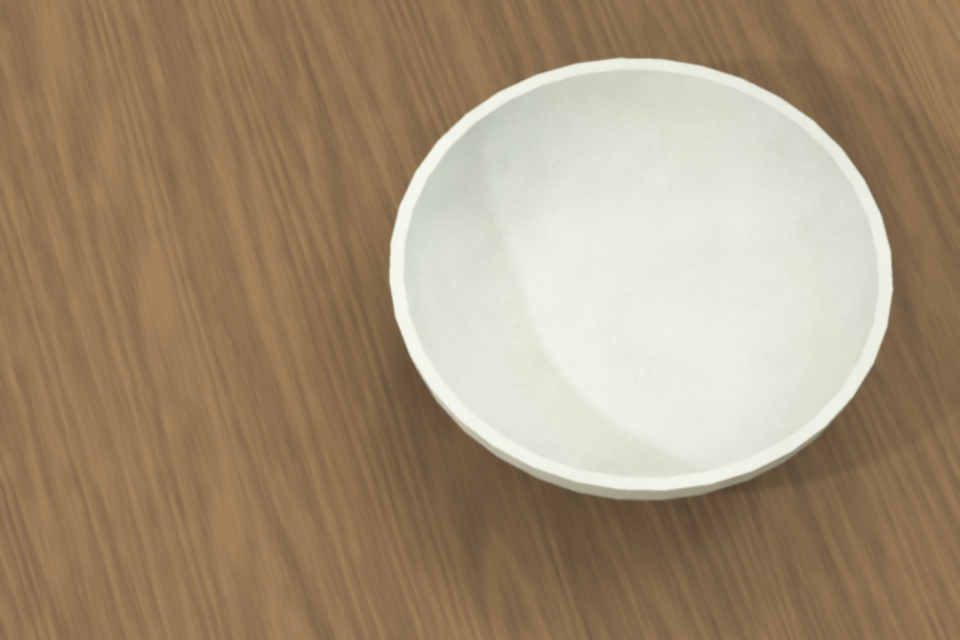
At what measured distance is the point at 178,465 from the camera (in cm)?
75.1

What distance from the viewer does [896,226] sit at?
785 mm

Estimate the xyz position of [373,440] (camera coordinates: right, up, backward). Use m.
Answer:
(-0.025, -0.028, -0.755)

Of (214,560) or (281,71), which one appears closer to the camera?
(214,560)

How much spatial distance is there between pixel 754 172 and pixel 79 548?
0.181 metres

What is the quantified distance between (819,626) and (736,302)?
0.273 ft

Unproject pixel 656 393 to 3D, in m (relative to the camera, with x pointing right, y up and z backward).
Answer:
(0.041, -0.017, -0.757)

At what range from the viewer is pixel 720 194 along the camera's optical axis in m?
0.777

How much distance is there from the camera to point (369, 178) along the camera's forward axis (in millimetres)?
791

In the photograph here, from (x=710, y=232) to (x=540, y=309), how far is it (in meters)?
0.046

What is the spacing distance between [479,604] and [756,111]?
134mm

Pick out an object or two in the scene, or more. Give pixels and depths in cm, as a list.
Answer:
- bowl (640, 278): 77.2 cm

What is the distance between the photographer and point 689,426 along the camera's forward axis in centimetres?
75.3

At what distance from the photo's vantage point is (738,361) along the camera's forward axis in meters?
0.761

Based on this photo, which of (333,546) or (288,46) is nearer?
(333,546)

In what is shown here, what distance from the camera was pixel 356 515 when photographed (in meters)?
0.745

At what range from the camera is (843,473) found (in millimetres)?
752
